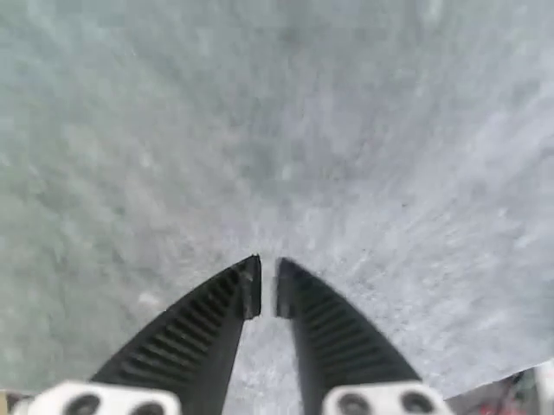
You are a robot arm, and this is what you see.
Operator: I need to know which of point (224, 354) and the grey mat at (260, 104) is farther from the camera.
Robot: the grey mat at (260, 104)
Operator: For this image, determine the depth of point (423, 209).
Robot: 0.154 meters
Operator: Of point (268, 40) and point (379, 349), which is a longer way from the camera?
Robot: point (268, 40)
